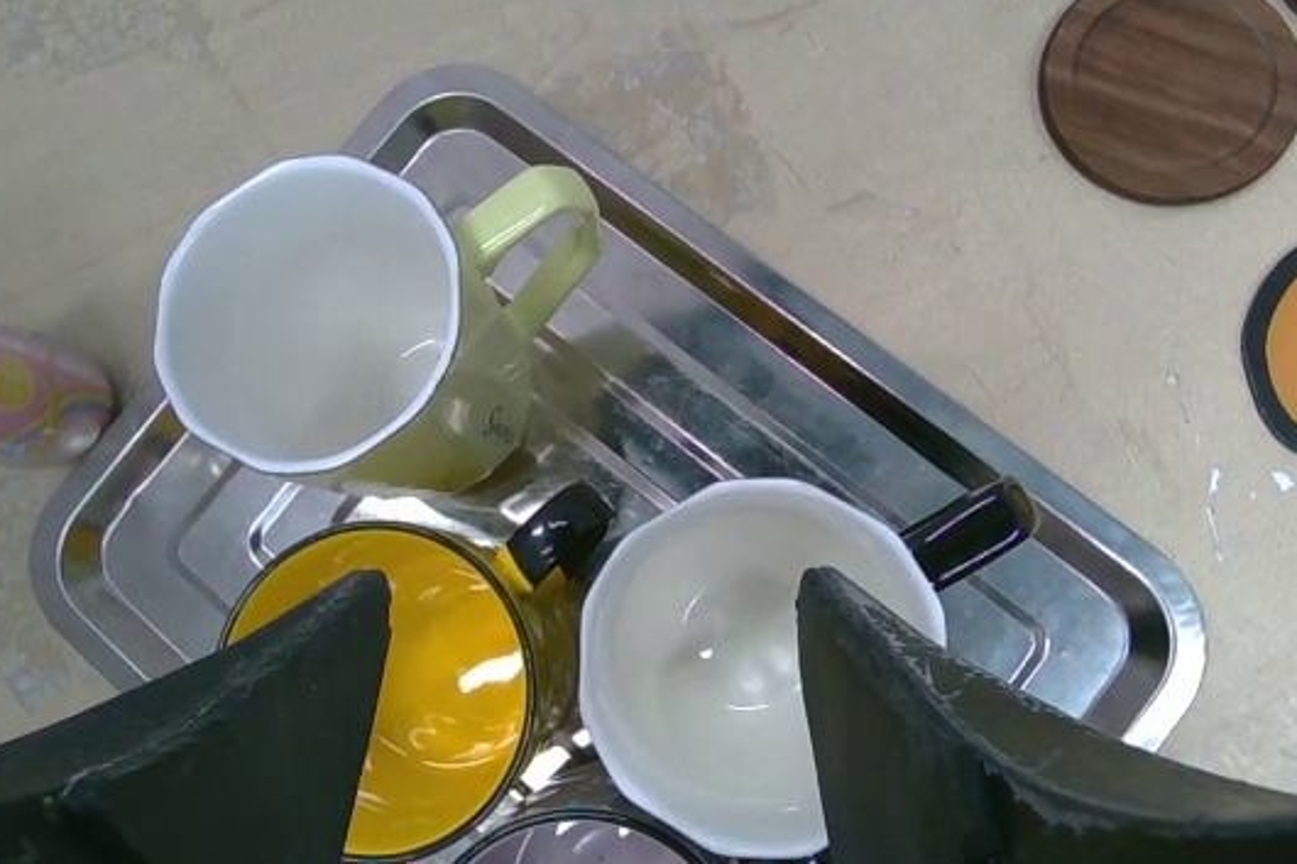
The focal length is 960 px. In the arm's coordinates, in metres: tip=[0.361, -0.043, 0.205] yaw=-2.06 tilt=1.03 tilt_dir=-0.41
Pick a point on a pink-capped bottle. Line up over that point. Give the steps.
Pink-capped bottle: pixel (3, 397)
Going straight down, the gripper lands at: (649, 602)
Offset right in the picture ≈ -0.215 m
Offset up in the picture ≈ 0.067 m
Picture right, in the arm's axes = (cos(yaw), sin(yaw)) = (cos(-2.06), sin(-2.06)) = (-0.470, -0.883)
Picture up, in the arm's axes = (-sin(yaw), cos(yaw)) = (0.883, -0.470)
Move = offset right × picture right + offset up × picture up = -0.215 × (-0.470, -0.883) + 0.067 × (0.883, -0.470) = (0.160, 0.158) m
New position = tip + move = (0.361, -0.043) + (0.160, 0.158) = (0.521, 0.115) m
Distance to move = √(0.160² + 0.158²) = 0.225 m
Lined up already (within 0.02 m)? 0.225 ≥ 0.02, so no
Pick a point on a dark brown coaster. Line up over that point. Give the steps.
Dark brown coaster: pixel (1173, 69)
Going straight down, the gripper lands at: (649, 602)
Offset right in the picture ≈ 0.177 m
Offset up in the picture ≈ 0.186 m
Picture right, in the arm's axes = (cos(yaw), sin(yaw)) = (cos(-2.06), sin(-2.06)) = (-0.470, -0.883)
Picture up, in the arm's axes = (-sin(yaw), cos(yaw)) = (0.883, -0.470)
Move = offset right × picture right + offset up × picture up = 0.177 × (-0.470, -0.883) + 0.186 × (0.883, -0.470) = (0.081, -0.244) m
New position = tip + move = (0.361, -0.043) + (0.081, -0.244) = (0.442, -0.287) m
Distance to move = √(0.081² + (-0.244)²) = 0.257 m
Lined up already (within 0.02 m)? 0.257 ≥ 0.02, so no
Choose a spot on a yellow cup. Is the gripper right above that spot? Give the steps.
Yellow cup: pixel (480, 657)
Going straight down, the gripper lands at: (649, 602)
Offset right in the picture ≈ -0.070 m
Offset up in the picture ≈ -0.016 m
Picture right, in the arm's axes = (cos(yaw), sin(yaw)) = (cos(-2.06), sin(-2.06)) = (-0.470, -0.883)
Picture up, in the arm's axes = (-sin(yaw), cos(yaw)) = (0.883, -0.470)
Move = offset right × picture right + offset up × picture up = -0.070 × (-0.470, -0.883) + (-0.016) × (0.883, -0.470) = (0.019, 0.069) m
New position = tip + move = (0.361, -0.043) + (0.019, 0.069) = (0.380, 0.026) m
Distance to move = √(0.019² + 0.069²) = 0.072 m
Lined up (within 0.02 m)? 0.072 ≥ 0.02, so no
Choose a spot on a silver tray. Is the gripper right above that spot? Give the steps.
Silver tray: pixel (693, 373)
Going straight down, the gripper lands at: (649, 602)
Offset right in the picture ≈ 0.004 m
Offset up in the picture ≈ 0.082 m
Picture right, in the arm's axes = (cos(yaw), sin(yaw)) = (cos(-2.06), sin(-2.06)) = (-0.470, -0.883)
Picture up, in the arm's axes = (-sin(yaw), cos(yaw)) = (0.883, -0.470)
Move = offset right × picture right + offset up × picture up = 0.004 × (-0.470, -0.883) + 0.082 × (0.883, -0.470) = (0.071, -0.042) m
New position = tip + move = (0.361, -0.043) + (0.071, -0.042) = (0.432, -0.085) m
Distance to move = √(0.071² + (-0.042)²) = 0.082 m
Lined up (within 0.02 m)? 0.082 ≥ 0.02, so no
